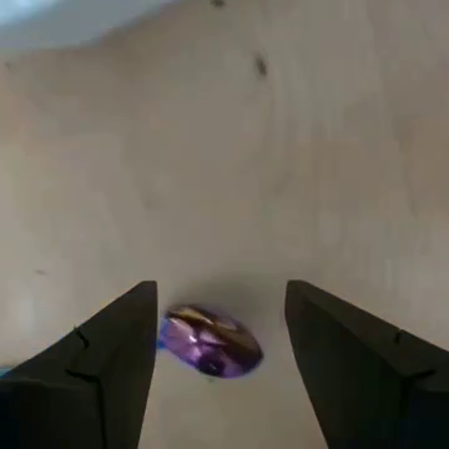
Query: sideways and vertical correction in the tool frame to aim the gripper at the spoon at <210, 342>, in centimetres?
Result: 0.1 centimetres to the right / 4.3 centimetres down
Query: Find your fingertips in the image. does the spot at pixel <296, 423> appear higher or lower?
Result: Lower
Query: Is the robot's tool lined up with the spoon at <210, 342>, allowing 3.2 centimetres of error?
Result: No
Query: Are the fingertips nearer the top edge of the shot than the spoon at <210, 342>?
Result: Yes
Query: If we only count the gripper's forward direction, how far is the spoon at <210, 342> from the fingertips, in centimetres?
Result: 3.8 centimetres
